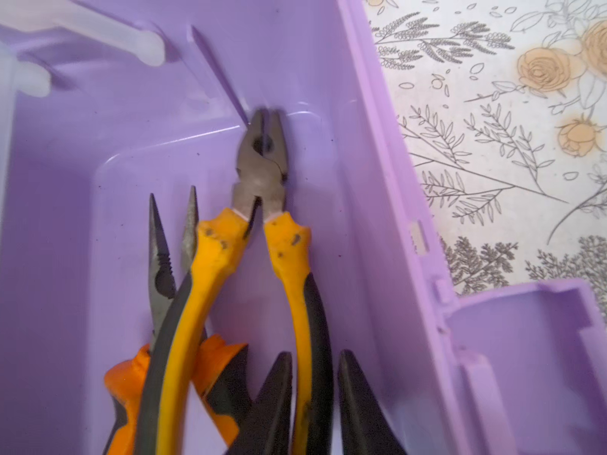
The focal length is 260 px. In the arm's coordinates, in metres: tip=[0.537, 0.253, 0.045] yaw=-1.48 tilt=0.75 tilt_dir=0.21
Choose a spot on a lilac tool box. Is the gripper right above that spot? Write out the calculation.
Lilac tool box: pixel (118, 138)
Going straight down, the gripper lands at: (313, 367)
Error right in the picture ≈ -0.106 m
Error up in the picture ≈ 0.103 m
Picture right, in the arm's axes = (cos(yaw), sin(yaw)) = (cos(-1.48), sin(-1.48)) = (0.091, -0.996)
Picture up, in the arm's axes = (-sin(yaw), cos(yaw)) = (0.996, 0.091)
Move = error right × picture right + error up × picture up = -0.106 × (0.091, -0.996) + 0.103 × (0.996, 0.091) = (0.093, 0.115) m
Goal = tip + move = (0.537, 0.253) + (0.093, 0.115) = (0.630, 0.368) m
Length of the move = √(0.093² + 0.115²) = 0.148 m
Lined up (within 0.02 m)? 0.148 ≥ 0.02, so no
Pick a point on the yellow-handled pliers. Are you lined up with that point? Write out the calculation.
Yellow-handled pliers: pixel (222, 234)
Going straight down, the gripper lands at: (313, 367)
Error right in the picture ≈ -0.034 m
Error up in the picture ≈ 0.046 m
Picture right, in the arm's axes = (cos(yaw), sin(yaw)) = (cos(-1.48), sin(-1.48)) = (0.091, -0.996)
Picture up, in the arm's axes = (-sin(yaw), cos(yaw)) = (0.996, 0.091)
Move = error right × picture right + error up × picture up = -0.034 × (0.091, -0.996) + 0.046 × (0.996, 0.091) = (0.043, 0.038) m
Goal = tip + move = (0.537, 0.253) + (0.043, 0.038) = (0.580, 0.291) m
Length of the move = √(0.043² + 0.038²) = 0.057 m
Lined up (within 0.02 m)? 0.057 ≥ 0.02, so no
